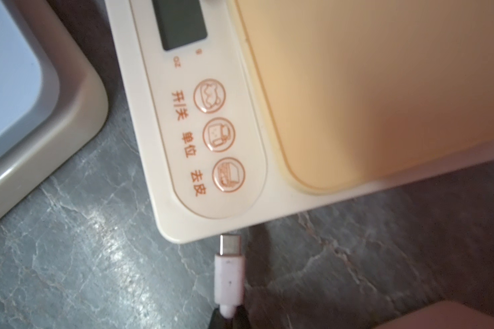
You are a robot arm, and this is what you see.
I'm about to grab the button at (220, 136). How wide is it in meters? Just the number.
0.012
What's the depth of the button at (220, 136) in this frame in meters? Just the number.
0.086
